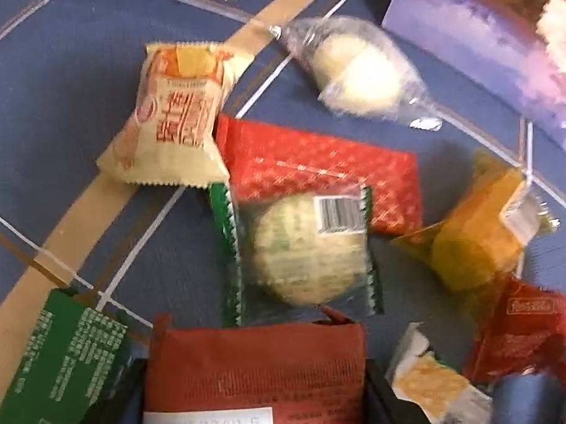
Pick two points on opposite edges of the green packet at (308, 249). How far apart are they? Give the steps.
True size ≈ 6.6 cm
Edges: (224, 254), (369, 246)
Apparent size = sqrt((369 - 224)^2 + (254 - 246)^2) = 145 px
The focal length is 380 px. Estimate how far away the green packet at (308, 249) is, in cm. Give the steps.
Depth = focal length * true size / apparent size = 380 * 6.6 / 145 = 17.3 cm
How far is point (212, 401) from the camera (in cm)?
9.5
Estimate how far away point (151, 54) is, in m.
0.195
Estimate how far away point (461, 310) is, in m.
0.189
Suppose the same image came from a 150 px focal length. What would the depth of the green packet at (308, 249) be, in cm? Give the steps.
Depth = focal length * true size / apparent size = 150 * 6.6 / 145 = 6.8 cm
